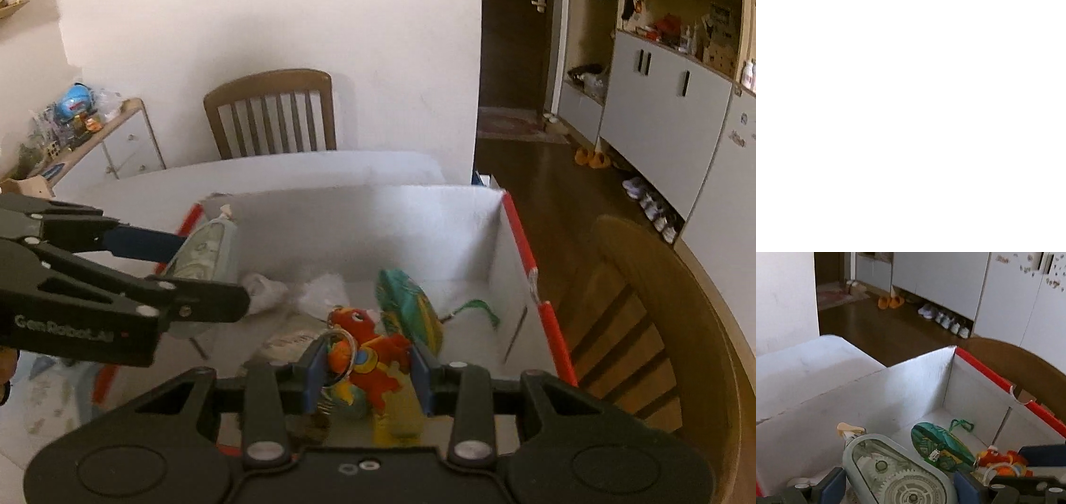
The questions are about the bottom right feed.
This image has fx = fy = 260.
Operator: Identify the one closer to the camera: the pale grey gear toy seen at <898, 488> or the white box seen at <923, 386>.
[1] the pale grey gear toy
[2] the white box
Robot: 1
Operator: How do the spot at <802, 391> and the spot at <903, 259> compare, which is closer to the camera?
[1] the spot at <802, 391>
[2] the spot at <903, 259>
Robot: 1
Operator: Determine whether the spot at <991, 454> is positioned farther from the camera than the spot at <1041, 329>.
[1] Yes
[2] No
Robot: 2
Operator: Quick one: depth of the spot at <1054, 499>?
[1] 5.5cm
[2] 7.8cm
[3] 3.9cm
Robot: 2
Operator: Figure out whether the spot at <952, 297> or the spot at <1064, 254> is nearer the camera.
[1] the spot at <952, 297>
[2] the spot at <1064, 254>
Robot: 2
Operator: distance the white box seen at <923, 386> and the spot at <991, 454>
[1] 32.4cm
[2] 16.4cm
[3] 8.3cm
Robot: 2
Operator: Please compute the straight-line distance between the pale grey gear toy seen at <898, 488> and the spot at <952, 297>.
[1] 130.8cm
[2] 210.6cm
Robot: 2
